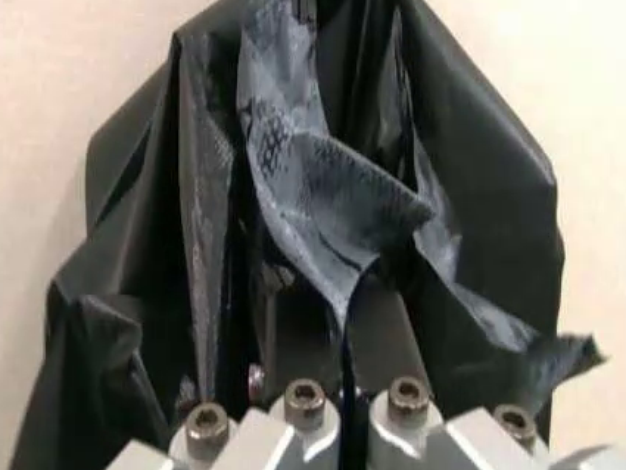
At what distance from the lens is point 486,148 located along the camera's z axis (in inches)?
11.52

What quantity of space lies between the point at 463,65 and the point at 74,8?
210 millimetres

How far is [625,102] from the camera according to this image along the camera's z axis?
1.344 feet

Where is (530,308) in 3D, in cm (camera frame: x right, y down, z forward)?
(14.0, 3.6, 31.5)

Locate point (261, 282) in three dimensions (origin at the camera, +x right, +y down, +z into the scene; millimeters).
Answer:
(-13, 9, 121)

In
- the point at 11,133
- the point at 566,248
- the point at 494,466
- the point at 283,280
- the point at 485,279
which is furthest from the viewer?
the point at 566,248

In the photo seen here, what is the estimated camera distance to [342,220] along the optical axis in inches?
4.90

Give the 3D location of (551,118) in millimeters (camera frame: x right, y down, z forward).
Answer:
(182, -66, 380)

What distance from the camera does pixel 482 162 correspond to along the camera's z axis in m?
0.293

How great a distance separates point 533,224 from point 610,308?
21.3 cm

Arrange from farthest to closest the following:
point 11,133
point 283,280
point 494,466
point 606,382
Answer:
point 606,382 > point 11,133 > point 283,280 > point 494,466

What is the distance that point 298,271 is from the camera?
0.118 m

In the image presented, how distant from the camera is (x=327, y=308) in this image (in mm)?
113

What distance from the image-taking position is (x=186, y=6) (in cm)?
25.5

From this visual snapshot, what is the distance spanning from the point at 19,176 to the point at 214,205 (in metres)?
0.164

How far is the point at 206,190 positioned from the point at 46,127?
15.5cm

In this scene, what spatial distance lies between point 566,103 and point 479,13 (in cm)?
10.3

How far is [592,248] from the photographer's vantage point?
432 millimetres

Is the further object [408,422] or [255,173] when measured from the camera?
[255,173]

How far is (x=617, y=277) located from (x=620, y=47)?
0.157m

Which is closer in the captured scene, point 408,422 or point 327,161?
point 408,422

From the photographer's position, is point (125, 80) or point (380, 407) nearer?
point (380, 407)

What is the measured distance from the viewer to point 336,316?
110 millimetres
